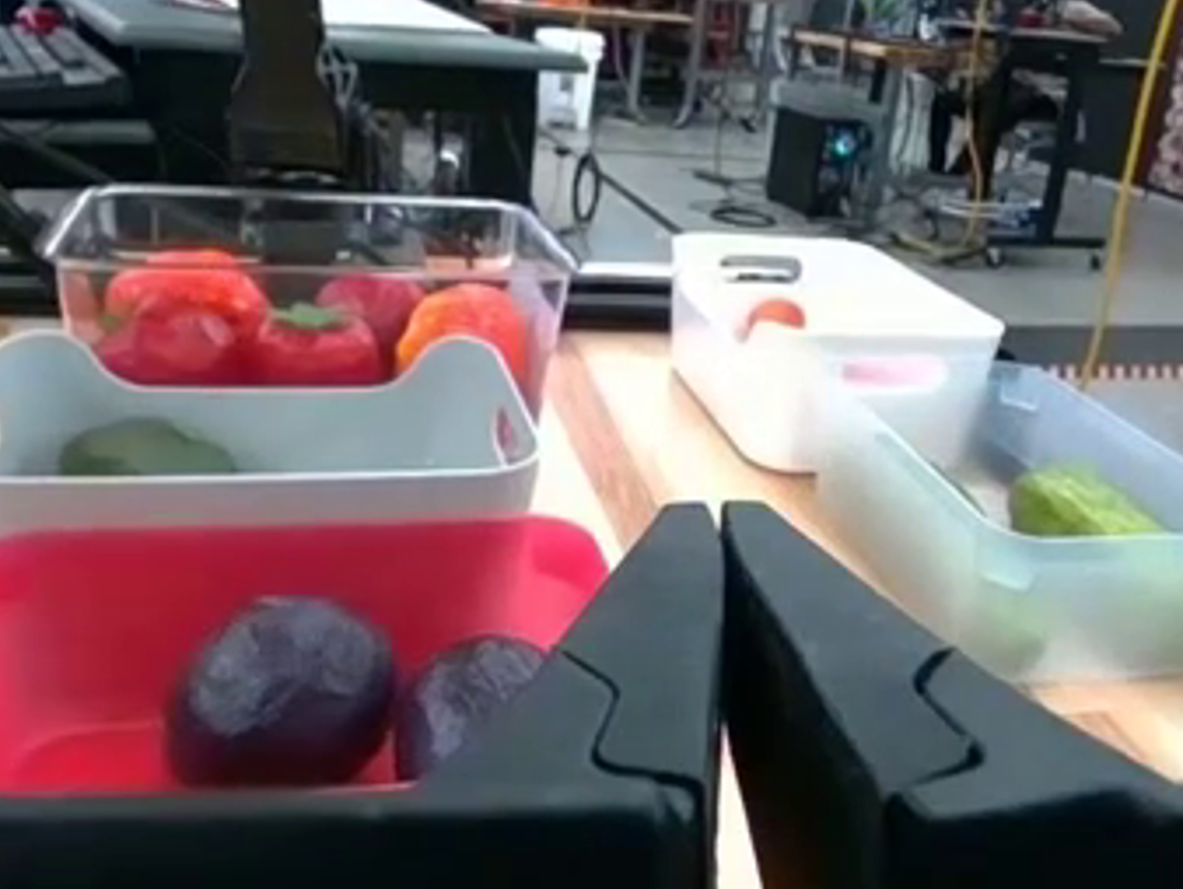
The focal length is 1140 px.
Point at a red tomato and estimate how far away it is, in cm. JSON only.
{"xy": [320, 351], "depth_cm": 56.1}
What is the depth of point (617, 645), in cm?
7.5
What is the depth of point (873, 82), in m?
4.503
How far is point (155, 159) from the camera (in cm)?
126.2
